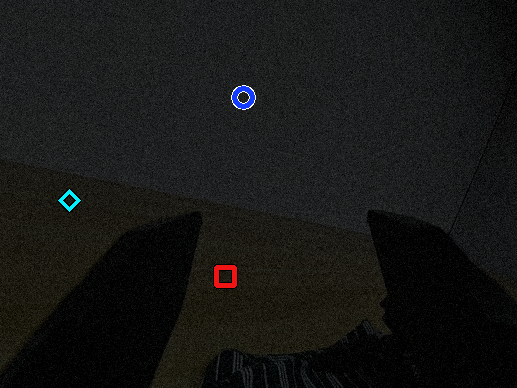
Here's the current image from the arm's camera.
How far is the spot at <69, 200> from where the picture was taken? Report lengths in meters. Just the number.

0.448

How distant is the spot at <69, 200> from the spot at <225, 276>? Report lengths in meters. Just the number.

0.329

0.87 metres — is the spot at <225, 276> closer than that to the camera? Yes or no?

yes

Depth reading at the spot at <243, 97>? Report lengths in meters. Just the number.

0.664

